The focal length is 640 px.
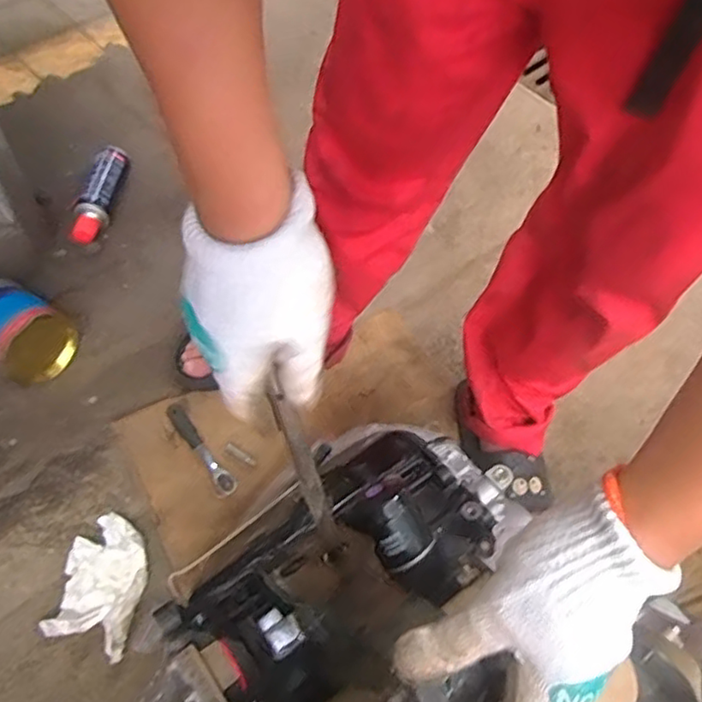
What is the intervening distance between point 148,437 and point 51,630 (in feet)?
0.875

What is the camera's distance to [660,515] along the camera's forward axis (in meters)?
0.289

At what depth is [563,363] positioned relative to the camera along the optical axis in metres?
0.714

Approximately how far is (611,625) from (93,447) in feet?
2.478

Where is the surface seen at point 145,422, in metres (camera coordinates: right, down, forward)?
(-0.293, 0.102, 0.912)

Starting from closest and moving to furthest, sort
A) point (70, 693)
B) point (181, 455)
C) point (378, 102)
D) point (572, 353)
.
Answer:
point (378, 102) < point (572, 353) < point (70, 693) < point (181, 455)

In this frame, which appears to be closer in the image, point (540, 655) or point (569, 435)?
point (540, 655)

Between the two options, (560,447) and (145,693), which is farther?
(560,447)

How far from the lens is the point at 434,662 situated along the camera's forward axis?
324 millimetres

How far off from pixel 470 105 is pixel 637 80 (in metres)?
0.178

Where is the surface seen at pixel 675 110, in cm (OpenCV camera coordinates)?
(24.1, -17.9, 47.4)

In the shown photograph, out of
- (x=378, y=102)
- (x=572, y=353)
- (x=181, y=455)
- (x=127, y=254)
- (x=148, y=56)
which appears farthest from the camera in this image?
(x=127, y=254)

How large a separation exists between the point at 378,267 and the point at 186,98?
0.525 m

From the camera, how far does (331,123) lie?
0.642 metres

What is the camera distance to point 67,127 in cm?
123.3

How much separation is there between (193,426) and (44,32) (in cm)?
107.1

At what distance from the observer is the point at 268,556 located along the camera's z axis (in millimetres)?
674

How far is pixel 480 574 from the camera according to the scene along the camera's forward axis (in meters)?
0.591

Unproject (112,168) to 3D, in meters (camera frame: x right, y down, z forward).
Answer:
(-0.418, -0.321, 1.119)

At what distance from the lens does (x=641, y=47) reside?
0.462m

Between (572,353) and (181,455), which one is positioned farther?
(181,455)

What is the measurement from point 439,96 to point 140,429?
0.607 meters

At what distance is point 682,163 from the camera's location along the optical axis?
489 mm
